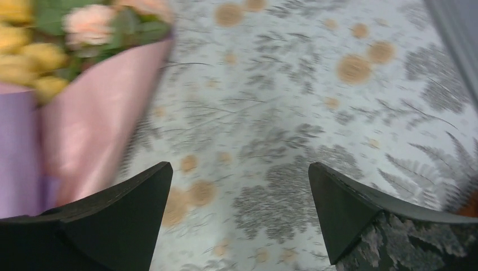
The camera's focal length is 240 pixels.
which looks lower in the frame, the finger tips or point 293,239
point 293,239
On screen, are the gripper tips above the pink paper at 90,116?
no
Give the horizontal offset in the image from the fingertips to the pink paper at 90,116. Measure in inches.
left 6.8 in
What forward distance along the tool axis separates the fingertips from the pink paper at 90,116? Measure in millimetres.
116 mm
